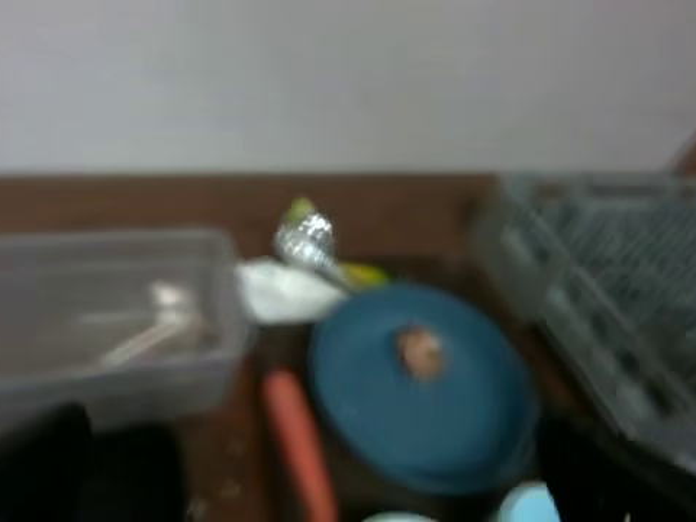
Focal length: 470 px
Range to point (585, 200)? 68.2 centimetres.
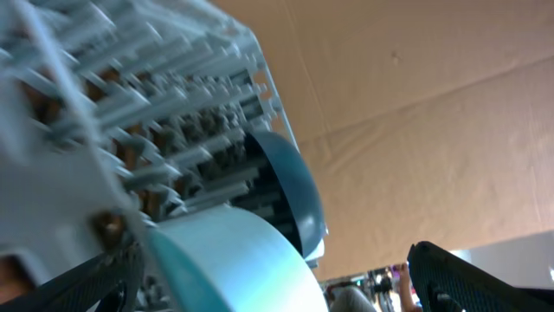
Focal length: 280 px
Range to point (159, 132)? 31.9 centimetres.
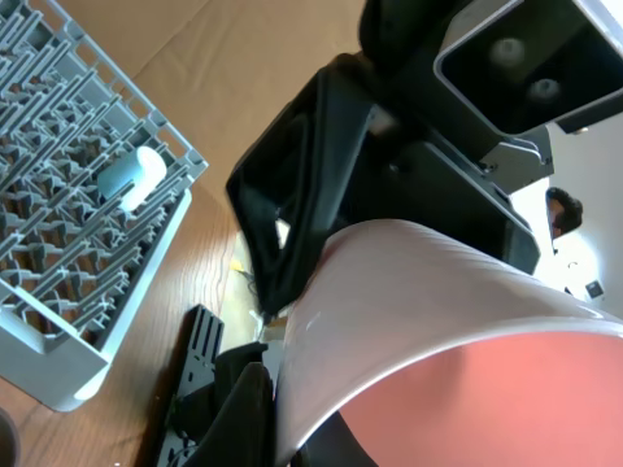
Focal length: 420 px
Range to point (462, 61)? 13.8 centimetres.
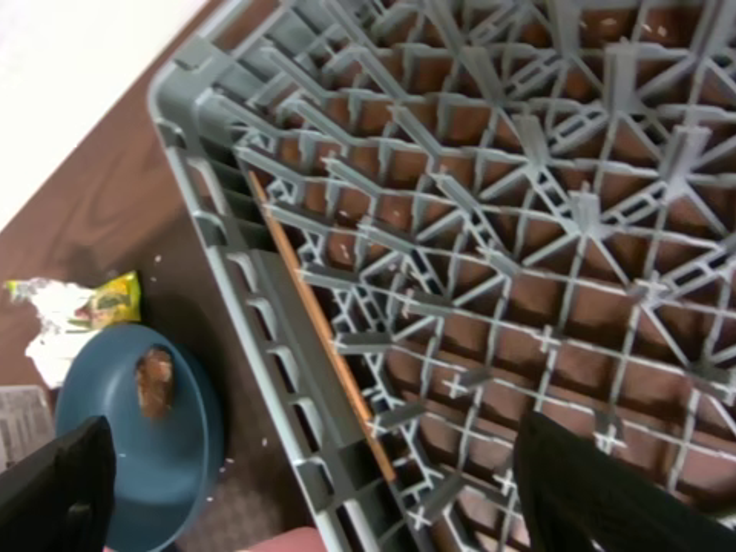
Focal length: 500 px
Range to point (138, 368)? 46.2 centimetres.
